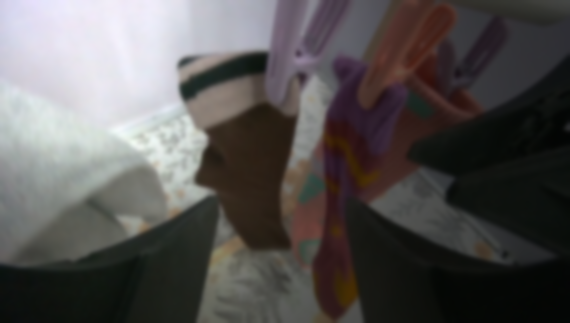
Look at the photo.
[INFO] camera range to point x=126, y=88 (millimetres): 494
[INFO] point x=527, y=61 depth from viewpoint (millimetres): 464
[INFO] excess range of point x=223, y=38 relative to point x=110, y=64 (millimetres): 116
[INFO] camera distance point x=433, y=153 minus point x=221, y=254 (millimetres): -294
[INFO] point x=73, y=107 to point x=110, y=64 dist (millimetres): 92
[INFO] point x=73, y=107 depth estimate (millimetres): 452
